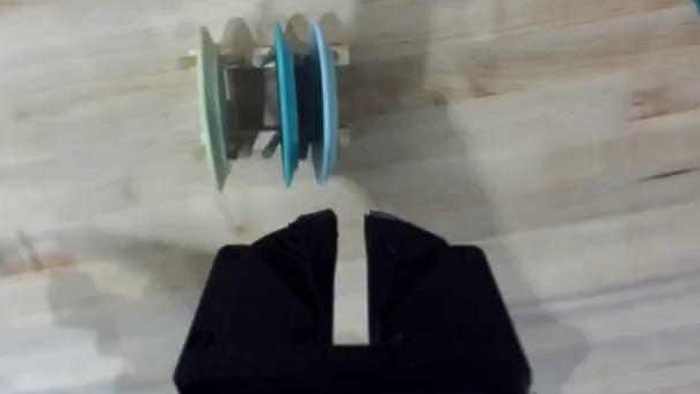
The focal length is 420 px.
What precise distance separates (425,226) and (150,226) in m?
0.26

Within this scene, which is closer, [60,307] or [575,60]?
[575,60]

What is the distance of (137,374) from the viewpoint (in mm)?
455

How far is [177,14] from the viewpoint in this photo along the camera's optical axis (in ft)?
1.11

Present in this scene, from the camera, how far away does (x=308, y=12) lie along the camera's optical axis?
0.34 metres

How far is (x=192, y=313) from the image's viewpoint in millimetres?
431

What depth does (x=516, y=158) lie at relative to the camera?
15.22 inches

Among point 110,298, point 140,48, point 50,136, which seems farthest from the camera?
point 110,298

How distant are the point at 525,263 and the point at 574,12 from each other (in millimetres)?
232

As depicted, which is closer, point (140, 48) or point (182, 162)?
point (140, 48)

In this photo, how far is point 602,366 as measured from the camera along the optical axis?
0.47 m

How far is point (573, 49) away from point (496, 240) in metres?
0.18

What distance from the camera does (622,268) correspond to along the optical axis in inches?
16.87

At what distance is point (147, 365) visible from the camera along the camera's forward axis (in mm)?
451

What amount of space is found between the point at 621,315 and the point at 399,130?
1.024 feet

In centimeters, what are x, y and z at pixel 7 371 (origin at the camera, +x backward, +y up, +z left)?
(-44.8, -18.5, 36.3)

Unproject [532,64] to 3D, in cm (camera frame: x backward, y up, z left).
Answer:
(-35.9, 11.3, -15.5)

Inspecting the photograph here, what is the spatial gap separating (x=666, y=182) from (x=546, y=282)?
144 mm

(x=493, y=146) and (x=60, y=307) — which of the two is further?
(x=60, y=307)

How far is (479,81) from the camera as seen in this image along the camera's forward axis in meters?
0.36

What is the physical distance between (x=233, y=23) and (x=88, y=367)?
38.7 cm

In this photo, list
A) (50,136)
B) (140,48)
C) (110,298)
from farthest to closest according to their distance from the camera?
1. (110,298)
2. (50,136)
3. (140,48)

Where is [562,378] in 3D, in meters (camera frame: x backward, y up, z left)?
(-0.473, -0.201, -0.235)
